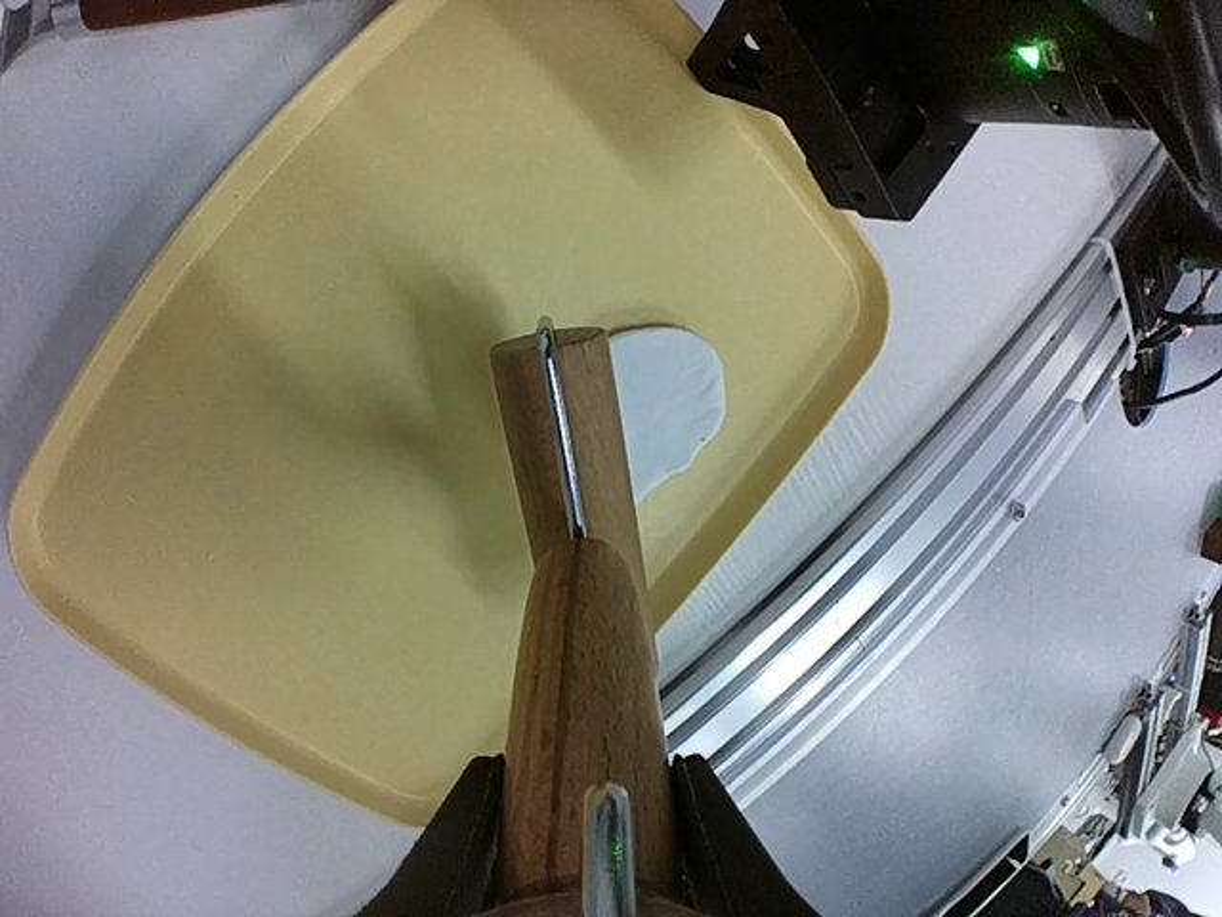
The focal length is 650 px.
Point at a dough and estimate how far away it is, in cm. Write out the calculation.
Position in the image: (669, 371)
Endpoints: (662, 326), (685, 470)
Size in pixels = √((685 - 662)² + (470 - 326)²) = 146 px
Physical size ≈ 5.5 cm
Distance = focal length × physical size / size in pixels = 650 × 5.5 / 146 = 24.5 cm
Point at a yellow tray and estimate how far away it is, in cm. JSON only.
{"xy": [264, 507], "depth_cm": 19.9}
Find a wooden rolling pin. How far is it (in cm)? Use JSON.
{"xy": [587, 711], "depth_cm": 8.8}
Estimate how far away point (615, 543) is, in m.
0.147
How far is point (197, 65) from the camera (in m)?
0.159
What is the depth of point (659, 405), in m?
0.237
